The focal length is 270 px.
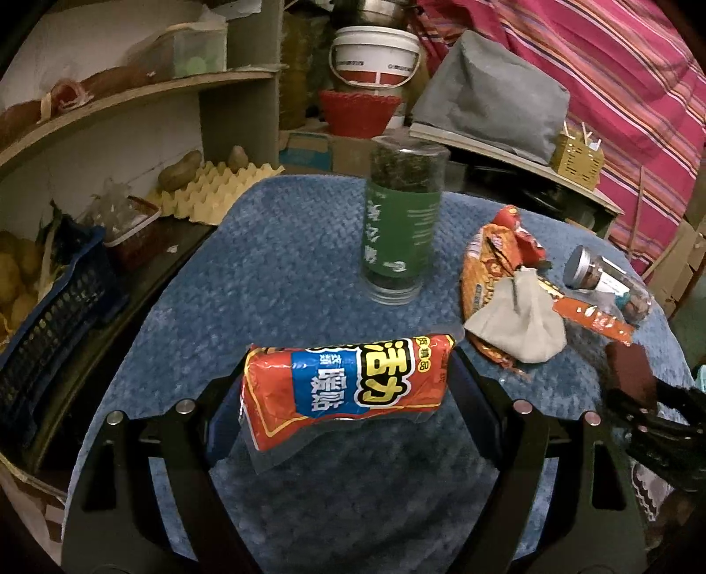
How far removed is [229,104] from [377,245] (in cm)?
67.9

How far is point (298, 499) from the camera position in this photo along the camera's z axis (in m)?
0.111

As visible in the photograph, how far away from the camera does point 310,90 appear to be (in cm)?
79.4

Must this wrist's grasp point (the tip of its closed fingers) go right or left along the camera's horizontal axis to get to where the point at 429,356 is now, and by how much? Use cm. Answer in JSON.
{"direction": "right", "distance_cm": 3.1}

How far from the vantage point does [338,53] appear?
69.0cm

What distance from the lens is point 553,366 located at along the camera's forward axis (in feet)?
0.609

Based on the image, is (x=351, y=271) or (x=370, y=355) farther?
(x=351, y=271)

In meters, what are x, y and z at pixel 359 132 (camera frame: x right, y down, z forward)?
(0.017, -0.399, 0.657)

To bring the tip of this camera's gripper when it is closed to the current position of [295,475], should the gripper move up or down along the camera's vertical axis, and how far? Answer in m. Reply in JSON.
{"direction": "down", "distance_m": 0.074}

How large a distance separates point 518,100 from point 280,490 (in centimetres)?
95.0

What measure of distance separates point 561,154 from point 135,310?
109.6cm

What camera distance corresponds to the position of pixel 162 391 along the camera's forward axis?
0.146 metres

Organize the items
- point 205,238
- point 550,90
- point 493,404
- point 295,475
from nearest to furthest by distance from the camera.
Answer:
point 493,404, point 295,475, point 205,238, point 550,90

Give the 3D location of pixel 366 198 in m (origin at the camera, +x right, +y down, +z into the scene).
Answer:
(0.010, -0.061, 0.193)

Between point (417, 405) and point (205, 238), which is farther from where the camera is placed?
point (205, 238)

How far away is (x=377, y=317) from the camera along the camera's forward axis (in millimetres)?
217

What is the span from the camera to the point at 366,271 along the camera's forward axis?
22.8cm

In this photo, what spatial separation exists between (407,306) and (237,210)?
25.6cm

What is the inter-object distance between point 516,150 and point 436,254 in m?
0.671

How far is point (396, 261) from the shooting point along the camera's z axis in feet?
0.667

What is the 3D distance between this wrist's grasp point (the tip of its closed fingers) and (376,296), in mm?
105

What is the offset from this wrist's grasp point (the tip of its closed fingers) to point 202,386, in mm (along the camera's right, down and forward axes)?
(-102, 37, 25)

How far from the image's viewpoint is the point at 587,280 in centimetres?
24.2

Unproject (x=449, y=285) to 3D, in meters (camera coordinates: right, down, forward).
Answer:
(0.094, 0.005, 0.254)

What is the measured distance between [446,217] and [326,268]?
18.7cm

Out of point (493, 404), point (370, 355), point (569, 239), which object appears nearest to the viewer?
point (493, 404)

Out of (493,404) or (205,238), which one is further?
(205,238)
